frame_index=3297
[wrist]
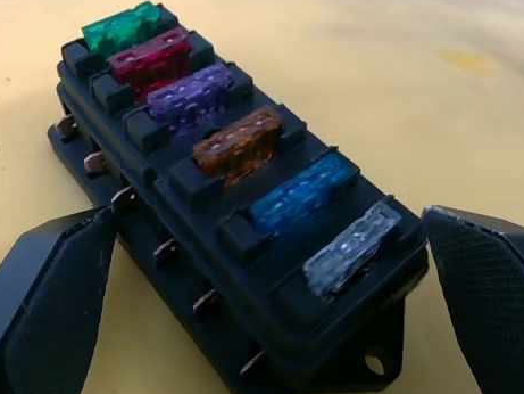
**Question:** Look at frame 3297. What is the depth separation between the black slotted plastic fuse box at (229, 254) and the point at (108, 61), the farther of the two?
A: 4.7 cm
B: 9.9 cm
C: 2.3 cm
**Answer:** C: 2.3 cm

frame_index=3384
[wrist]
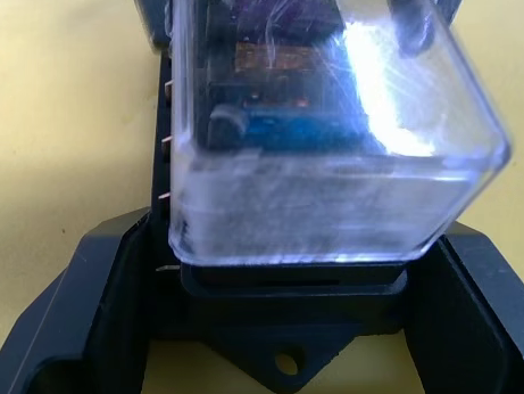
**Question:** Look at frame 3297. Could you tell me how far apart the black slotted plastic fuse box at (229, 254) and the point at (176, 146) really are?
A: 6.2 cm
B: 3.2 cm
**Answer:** B: 3.2 cm

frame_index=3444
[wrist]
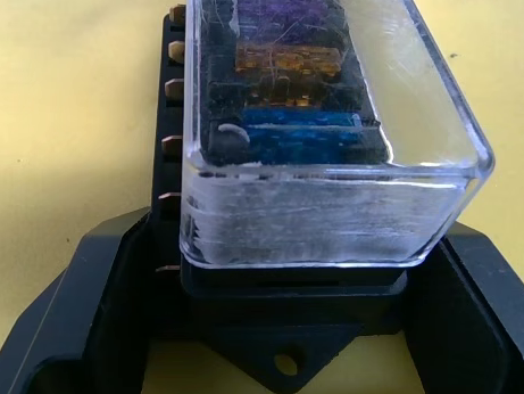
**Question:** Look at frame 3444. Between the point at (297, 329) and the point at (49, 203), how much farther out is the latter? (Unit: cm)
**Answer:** 2.5 cm

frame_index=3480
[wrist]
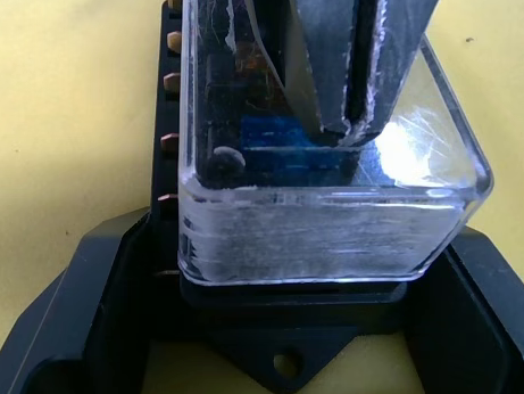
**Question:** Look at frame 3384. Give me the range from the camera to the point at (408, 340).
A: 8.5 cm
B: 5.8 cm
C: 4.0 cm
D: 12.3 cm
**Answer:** A: 8.5 cm

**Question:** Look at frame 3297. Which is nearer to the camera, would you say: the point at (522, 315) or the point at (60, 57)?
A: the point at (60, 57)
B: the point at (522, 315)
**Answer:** B: the point at (522, 315)

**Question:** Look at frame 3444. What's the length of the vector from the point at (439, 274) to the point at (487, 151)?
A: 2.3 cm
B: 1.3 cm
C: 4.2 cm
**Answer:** A: 2.3 cm

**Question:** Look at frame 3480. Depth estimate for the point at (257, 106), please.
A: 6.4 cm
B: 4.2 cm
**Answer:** A: 6.4 cm

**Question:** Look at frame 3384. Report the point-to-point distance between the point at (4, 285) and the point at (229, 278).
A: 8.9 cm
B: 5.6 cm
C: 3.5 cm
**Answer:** B: 5.6 cm

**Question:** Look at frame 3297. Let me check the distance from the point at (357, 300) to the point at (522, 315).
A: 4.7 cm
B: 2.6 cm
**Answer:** B: 2.6 cm

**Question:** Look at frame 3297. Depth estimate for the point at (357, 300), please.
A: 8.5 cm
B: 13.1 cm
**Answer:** A: 8.5 cm

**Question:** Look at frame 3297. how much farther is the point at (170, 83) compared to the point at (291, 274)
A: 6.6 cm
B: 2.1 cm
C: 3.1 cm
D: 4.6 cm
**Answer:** C: 3.1 cm

